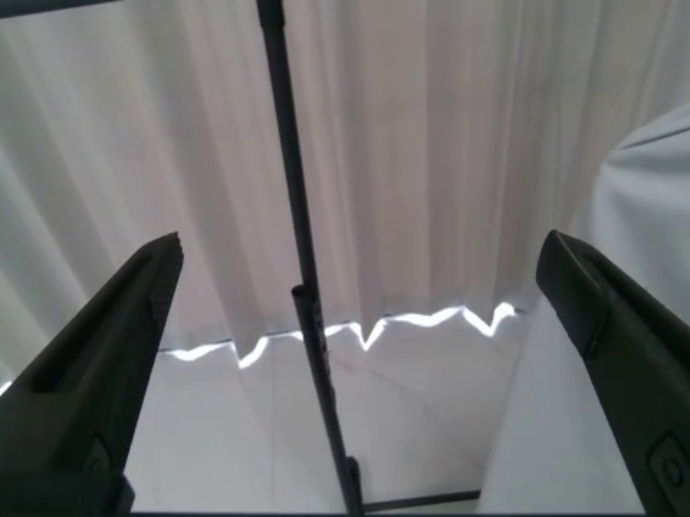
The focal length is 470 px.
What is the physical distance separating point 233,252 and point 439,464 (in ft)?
2.467

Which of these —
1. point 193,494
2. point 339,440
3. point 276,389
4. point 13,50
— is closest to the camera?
point 339,440

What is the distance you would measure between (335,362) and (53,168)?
891mm

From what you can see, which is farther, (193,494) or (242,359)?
(242,359)

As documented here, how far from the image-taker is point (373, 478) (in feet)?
3.634

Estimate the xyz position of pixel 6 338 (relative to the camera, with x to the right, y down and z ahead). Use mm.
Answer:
(-954, 225, 1259)

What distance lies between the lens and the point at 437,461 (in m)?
1.136

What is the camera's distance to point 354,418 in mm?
1238

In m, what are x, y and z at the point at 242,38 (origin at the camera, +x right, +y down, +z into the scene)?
(-0.220, -0.467, 0.981)

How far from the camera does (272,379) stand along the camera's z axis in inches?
52.48

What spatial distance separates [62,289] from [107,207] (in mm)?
285

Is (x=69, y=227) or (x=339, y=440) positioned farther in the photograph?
(x=69, y=227)

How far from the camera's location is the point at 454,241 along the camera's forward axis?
1374mm

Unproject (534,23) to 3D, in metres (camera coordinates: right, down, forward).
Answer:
(0.416, -0.521, 1.055)

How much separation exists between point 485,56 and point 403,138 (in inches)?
10.02

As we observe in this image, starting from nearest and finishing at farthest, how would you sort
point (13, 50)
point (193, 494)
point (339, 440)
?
point (339, 440) < point (13, 50) < point (193, 494)

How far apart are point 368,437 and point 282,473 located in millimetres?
232

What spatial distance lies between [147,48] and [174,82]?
0.277ft

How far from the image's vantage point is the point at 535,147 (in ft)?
3.999

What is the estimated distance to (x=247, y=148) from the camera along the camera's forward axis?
1123mm

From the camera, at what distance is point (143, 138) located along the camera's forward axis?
3.429 ft

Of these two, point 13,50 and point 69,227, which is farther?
point 69,227

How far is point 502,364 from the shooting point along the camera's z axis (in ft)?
4.433
